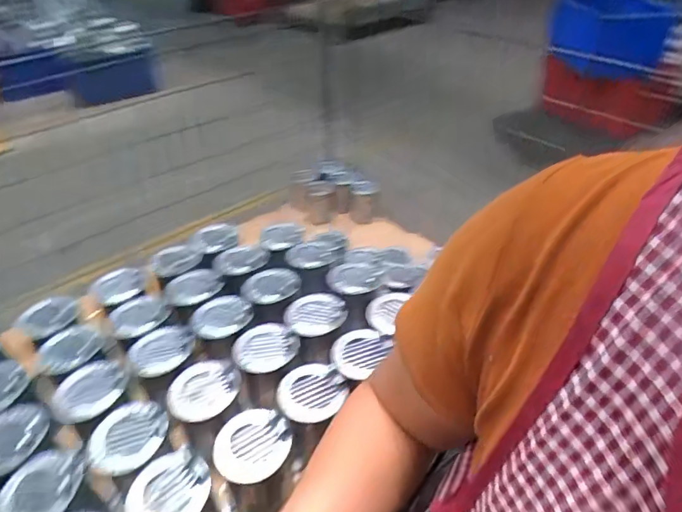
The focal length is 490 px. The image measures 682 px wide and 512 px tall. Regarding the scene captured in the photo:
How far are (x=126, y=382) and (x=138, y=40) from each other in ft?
7.88

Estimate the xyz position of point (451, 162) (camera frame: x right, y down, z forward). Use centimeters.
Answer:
(43.1, -36.4, 191.7)

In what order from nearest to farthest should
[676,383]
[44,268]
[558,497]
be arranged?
[676,383], [558,497], [44,268]

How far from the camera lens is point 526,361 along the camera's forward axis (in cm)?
22.8

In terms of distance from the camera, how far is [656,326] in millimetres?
186

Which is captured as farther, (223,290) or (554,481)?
(223,290)

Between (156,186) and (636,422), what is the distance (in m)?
1.46

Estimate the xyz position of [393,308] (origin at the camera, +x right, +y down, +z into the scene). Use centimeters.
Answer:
(8.1, 8.1, 75.1)

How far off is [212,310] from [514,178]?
121.5cm

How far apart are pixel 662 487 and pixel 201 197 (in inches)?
60.30

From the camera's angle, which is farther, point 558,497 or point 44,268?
point 44,268

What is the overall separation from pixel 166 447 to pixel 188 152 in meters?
0.96

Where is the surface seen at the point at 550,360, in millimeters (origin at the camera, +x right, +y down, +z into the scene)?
(93, 47, 218)

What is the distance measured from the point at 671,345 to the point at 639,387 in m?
0.02

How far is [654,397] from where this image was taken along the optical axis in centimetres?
18.1

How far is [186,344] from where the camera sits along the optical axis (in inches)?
27.91

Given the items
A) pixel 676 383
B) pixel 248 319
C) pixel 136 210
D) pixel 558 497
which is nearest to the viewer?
pixel 676 383

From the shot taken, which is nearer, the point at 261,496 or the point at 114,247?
the point at 261,496

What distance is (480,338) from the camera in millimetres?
251

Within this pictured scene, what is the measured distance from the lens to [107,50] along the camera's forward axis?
250.4cm

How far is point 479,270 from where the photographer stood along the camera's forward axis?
25.1 centimetres

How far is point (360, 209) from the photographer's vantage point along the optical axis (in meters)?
1.51

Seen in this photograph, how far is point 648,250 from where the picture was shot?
0.644 feet
